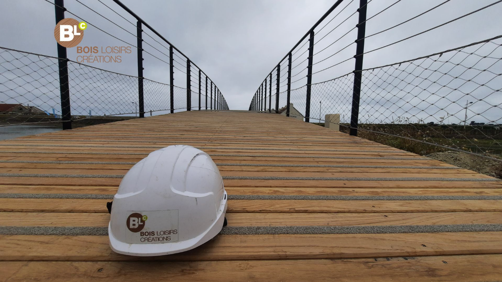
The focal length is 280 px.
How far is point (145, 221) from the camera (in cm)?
51.0
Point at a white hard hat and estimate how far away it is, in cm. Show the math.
Location: (168, 203)
Endpoints: (110, 245), (217, 168)
Apparent span = √((217 - 110)² + (245 - 168)²) = 132 px
Actual span ≈ 25.4 cm
Distance from the camera = focal length · actual span / apparent span = 280 · 25.4 / 132 = 53.9 cm
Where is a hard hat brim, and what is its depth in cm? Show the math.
Location: (168, 245)
Endpoints: (114, 251), (221, 227)
Apparent span = √((221 - 114)² + (251 - 227)²) = 110 px
Actual span ≈ 20.1 cm
Distance from the camera = focal length · actual span / apparent span = 280 · 20.1 / 110 = 51.2 cm
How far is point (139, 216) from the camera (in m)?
0.512
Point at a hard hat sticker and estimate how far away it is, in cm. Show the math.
Location: (151, 226)
Endpoints: (124, 228), (177, 225)
Apparent span = √((177 - 124)² + (228 - 225)²) = 53 px
Actual span ≈ 9.7 cm
Distance from the camera = focal length · actual span / apparent span = 280 · 9.7 / 53 = 51.2 cm
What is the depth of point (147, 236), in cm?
51.2
